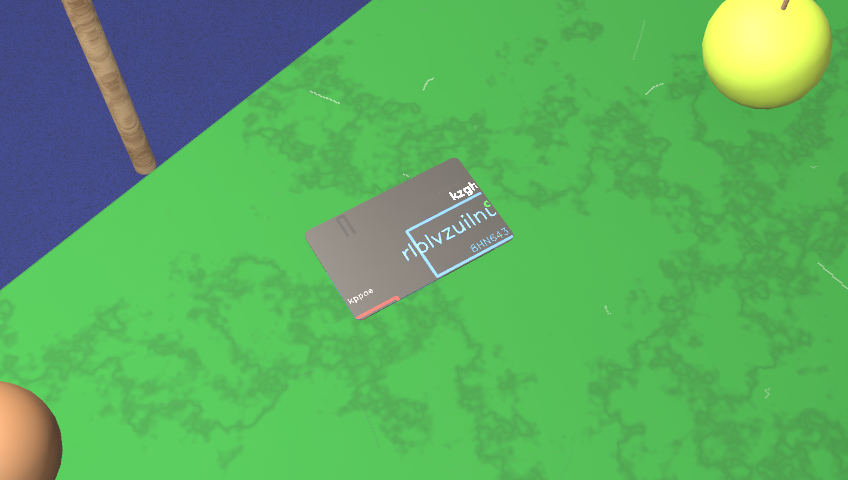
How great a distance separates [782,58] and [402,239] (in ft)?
0.646

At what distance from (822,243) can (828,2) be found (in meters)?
0.153

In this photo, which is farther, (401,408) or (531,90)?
(531,90)

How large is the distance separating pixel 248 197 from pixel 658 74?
220mm

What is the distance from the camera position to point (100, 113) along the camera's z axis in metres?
1.382

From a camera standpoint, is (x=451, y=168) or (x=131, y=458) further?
(x=451, y=168)

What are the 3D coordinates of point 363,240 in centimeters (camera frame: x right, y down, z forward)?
(-2.9, 0.0, 49.8)

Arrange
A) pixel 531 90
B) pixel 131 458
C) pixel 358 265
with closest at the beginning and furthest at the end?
pixel 131 458 → pixel 358 265 → pixel 531 90

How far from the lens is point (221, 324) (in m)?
0.477

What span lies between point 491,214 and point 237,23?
1.036 metres

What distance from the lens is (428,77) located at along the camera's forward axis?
1.791ft

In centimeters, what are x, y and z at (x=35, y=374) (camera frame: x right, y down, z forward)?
(-17.2, 6.0, 46.5)

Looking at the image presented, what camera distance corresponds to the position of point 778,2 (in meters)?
0.497

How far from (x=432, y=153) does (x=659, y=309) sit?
13.4cm

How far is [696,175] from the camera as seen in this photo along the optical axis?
51.7 cm

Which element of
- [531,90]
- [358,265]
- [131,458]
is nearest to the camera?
[131,458]

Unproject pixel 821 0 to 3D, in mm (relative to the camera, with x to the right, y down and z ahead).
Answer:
(216, -130, 572)

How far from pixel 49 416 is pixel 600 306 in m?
0.242

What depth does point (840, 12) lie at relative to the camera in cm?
56.8

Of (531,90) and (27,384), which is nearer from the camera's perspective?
(27,384)

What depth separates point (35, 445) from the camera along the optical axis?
40.5 centimetres

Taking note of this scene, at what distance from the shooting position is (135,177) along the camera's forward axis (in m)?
1.333

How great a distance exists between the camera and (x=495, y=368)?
467mm
